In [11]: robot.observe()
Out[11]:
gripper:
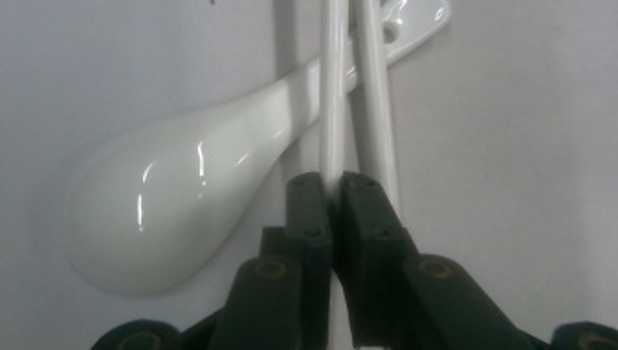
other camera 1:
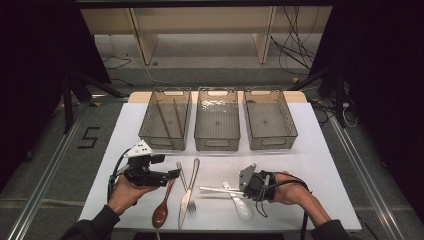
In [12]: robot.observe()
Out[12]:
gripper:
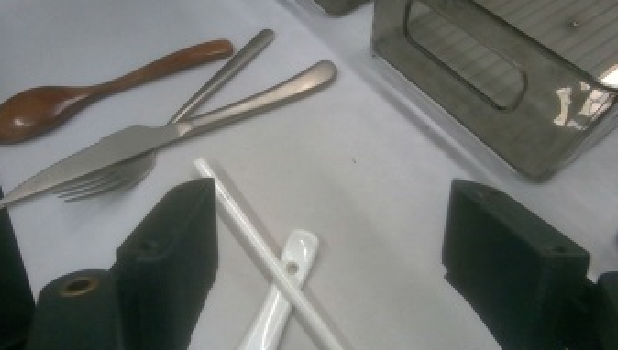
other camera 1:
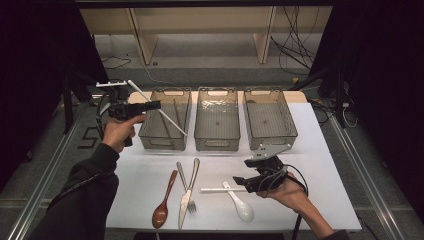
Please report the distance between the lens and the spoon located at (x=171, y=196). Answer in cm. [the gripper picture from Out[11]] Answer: The estimated depth of the spoon located at (x=171, y=196) from the camera is 11.0 cm.
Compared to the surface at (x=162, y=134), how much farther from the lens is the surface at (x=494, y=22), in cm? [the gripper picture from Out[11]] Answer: Along the optical axis, the surface at (x=494, y=22) is offset behind the surface at (x=162, y=134) by 2.3 cm.
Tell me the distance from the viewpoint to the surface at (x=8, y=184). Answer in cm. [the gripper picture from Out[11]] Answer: The camera sees the surface at (x=8, y=184) at a depth of 11.1 cm.
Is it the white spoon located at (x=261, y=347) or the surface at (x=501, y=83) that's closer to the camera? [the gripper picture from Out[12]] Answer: When the white spoon located at (x=261, y=347) and the surface at (x=501, y=83) are compared by distance to the camera, the closer is the white spoon located at (x=261, y=347).
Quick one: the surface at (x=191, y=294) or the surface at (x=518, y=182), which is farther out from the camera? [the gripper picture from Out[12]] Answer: Of the two, the surface at (x=518, y=182) and the surface at (x=191, y=294), the farther is the surface at (x=518, y=182).
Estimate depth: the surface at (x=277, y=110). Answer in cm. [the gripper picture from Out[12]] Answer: The surface at (x=277, y=110) sits 26.8 cm from the camera.
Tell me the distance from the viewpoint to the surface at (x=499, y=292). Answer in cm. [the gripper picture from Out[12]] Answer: Relative to the camera, the surface at (x=499, y=292) sits at a depth of 8.1 cm.
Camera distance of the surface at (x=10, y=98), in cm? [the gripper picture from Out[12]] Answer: Measured from the camera, the surface at (x=10, y=98) is 27.1 cm away.
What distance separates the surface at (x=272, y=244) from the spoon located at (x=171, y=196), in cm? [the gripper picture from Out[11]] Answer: A straight line from the surface at (x=272, y=244) to the spoon located at (x=171, y=196) would be 4.6 cm long.
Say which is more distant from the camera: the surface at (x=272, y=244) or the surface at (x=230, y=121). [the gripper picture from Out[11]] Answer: Of the pair the surface at (x=272, y=244) and the surface at (x=230, y=121), the one farther out is the surface at (x=230, y=121).
